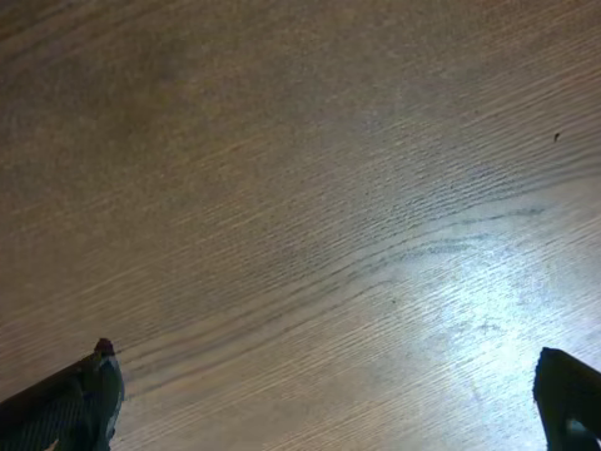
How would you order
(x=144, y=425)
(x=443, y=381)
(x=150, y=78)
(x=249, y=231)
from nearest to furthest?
(x=150, y=78) → (x=249, y=231) → (x=144, y=425) → (x=443, y=381)

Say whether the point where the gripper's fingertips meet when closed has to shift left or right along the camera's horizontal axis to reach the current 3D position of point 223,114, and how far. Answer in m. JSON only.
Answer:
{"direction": "left", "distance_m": 0.040}

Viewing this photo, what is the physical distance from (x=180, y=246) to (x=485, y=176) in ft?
0.547

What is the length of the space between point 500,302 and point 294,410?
140 mm

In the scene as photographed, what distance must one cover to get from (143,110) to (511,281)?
0.223 metres

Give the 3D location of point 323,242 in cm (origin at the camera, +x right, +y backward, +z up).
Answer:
(1.3, -21.7, -0.9)

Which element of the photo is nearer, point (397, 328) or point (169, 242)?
point (169, 242)

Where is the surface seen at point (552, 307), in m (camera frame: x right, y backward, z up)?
(0.159, -0.248, -0.052)

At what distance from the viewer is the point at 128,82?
185mm

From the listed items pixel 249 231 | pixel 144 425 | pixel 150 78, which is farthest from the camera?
pixel 144 425

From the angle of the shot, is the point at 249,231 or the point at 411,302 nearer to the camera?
the point at 249,231

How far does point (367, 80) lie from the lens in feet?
0.651

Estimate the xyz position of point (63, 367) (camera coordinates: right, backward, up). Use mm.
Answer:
(-123, -215, -74)

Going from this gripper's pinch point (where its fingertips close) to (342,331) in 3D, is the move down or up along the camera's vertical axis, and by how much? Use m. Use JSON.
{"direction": "down", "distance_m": 0.026}

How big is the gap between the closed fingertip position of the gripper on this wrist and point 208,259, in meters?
0.128

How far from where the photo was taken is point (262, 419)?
0.239m

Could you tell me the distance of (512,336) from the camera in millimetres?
249

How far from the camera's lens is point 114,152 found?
192 mm

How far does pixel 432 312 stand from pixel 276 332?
0.092 meters

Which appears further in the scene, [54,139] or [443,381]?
[443,381]

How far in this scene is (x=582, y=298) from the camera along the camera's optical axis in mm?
249

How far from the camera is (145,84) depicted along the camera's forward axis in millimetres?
186

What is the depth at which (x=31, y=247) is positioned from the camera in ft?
0.650

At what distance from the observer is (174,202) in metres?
0.201

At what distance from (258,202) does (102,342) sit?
109mm

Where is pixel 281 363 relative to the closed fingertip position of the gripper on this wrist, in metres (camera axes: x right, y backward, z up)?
(-0.015, -0.137, -0.044)

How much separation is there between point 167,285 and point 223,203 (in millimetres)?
52
